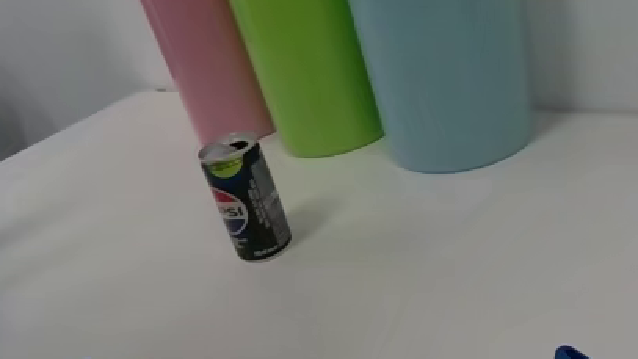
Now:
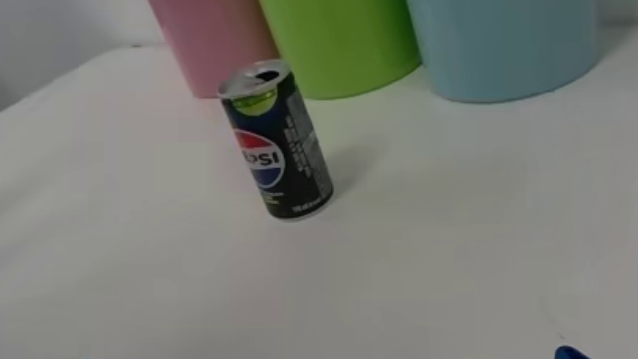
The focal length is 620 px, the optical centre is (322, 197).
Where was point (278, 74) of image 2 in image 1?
[247, 144]
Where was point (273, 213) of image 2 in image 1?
[240, 256]
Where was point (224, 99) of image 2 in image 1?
[203, 163]
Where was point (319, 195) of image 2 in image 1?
[276, 242]
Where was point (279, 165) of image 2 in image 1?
[243, 217]
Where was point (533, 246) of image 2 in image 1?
[430, 299]
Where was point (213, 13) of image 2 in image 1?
[218, 76]
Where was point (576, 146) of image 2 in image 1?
[488, 218]
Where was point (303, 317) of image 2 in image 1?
[245, 342]
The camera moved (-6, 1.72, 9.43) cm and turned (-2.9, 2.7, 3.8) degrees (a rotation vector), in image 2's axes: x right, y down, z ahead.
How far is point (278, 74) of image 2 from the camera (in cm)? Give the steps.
In image 1: (247, 144)
Lens distortion: small
Corrected for the turn = (247, 144) rotated by (2.9, -2.7, -3.8) degrees = (212, 118)
Parallax in x = 212 - 278 = -66 px
Pixels from centre = 212 - 322 = -110 px
Depth = (focal length * move right - pixels from centre * move ahead) / parallax = (620 * (-6) - (-110) * 9.43) / (-66) = (-3720 - (-1037.3)) / (-66) = -2682.7 / (-66) = 40.6 cm
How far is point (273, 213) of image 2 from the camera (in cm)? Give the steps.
In image 1: (240, 256)
Lens distortion: small
Corrected for the turn = (240, 256) rotated by (2.9, -2.7, -3.8) degrees = (214, 231)
Parallax in x = 214 - 273 = -59 px
Pixels from centre = 214 - 322 = -108 px
Depth = (focal length * move right - pixels from centre * move ahead) / parallax = (620 * (-6) - (-108) * 9.43) / (-59) = (-3720 - (-1018.44)) / (-59) = -2701.56 / (-59) = 45.8 cm
